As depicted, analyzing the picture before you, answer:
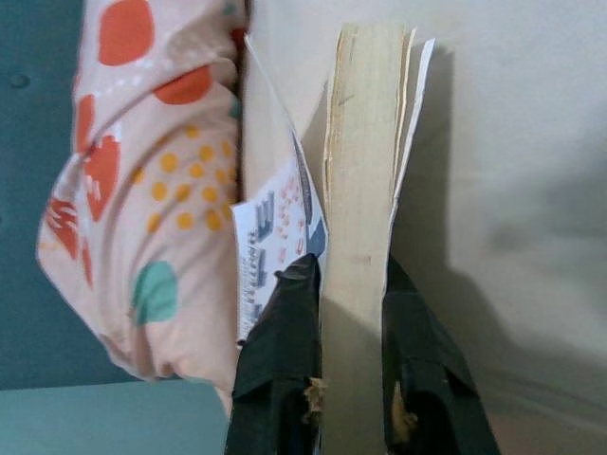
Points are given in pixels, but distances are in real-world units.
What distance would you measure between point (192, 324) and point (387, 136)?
0.25 meters

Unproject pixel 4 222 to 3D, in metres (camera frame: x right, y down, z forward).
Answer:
(-0.421, 0.000, 0.538)

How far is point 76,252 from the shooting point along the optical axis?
403mm

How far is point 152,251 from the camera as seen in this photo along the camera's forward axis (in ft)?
1.02

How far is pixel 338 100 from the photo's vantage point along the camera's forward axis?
10.7 cm

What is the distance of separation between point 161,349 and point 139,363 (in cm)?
3.7

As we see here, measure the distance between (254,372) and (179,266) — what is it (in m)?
0.25

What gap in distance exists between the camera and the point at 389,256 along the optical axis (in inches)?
3.74

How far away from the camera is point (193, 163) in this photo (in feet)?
1.08

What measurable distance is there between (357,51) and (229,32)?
30.3 cm

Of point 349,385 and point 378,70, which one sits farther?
point 378,70

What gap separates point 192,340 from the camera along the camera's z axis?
29.6cm

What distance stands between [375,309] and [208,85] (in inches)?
12.57

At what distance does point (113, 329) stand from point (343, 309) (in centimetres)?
32.1

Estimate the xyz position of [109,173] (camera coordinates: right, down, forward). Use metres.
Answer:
(-0.170, -0.043, 0.336)

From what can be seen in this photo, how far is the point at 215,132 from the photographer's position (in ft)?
1.15

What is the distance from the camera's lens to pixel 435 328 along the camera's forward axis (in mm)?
74

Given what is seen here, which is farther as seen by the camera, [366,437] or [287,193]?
[287,193]

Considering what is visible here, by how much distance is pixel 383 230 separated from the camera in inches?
3.62

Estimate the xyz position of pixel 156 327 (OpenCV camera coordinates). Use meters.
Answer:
(-0.118, 0.085, 0.309)

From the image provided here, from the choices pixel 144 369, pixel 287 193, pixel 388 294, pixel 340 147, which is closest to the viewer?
pixel 388 294

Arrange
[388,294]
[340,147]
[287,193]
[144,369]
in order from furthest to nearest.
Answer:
1. [144,369]
2. [287,193]
3. [340,147]
4. [388,294]

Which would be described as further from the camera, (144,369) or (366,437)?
(144,369)
